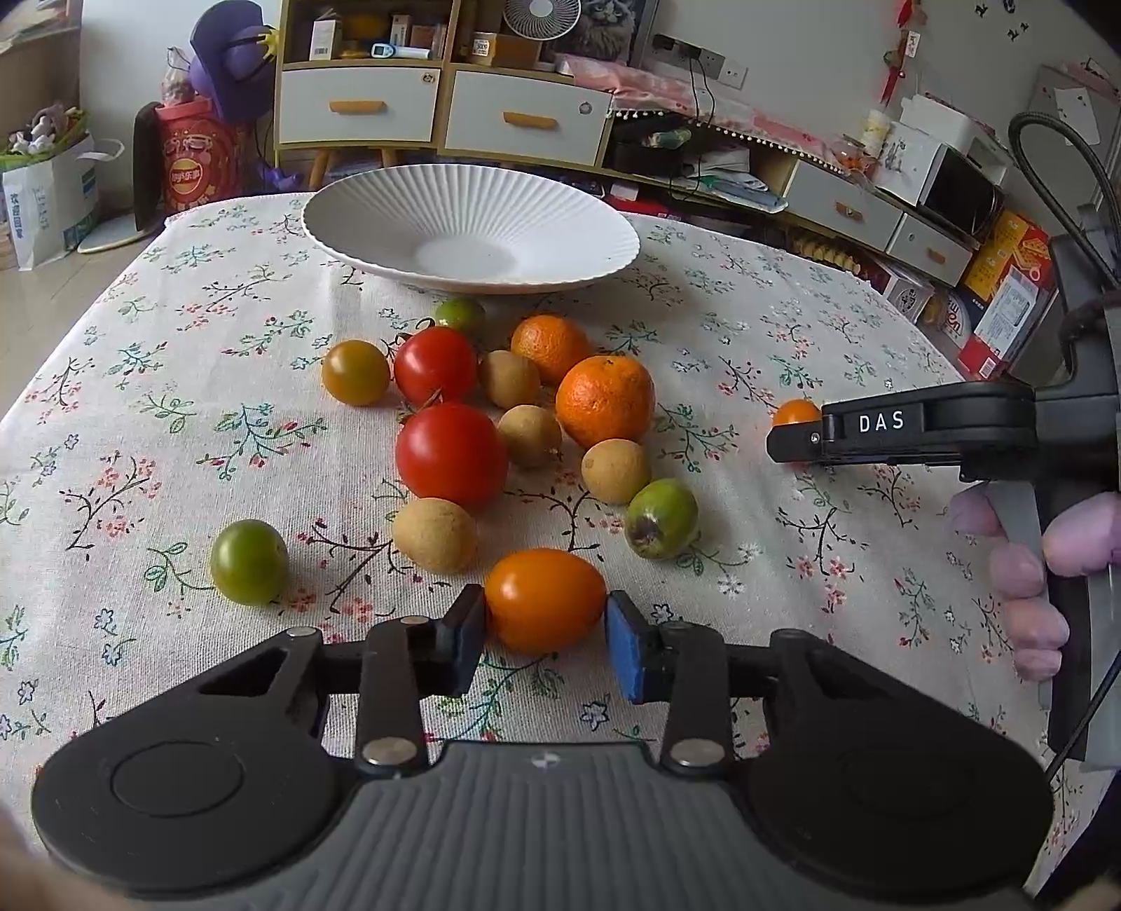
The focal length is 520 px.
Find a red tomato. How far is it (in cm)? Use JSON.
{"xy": [449, 447], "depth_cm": 16.9}
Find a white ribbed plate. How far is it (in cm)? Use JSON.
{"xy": [473, 229], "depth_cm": 33.3}
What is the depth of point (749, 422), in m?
0.260
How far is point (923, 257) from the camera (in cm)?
130.4
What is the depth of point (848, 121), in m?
1.166
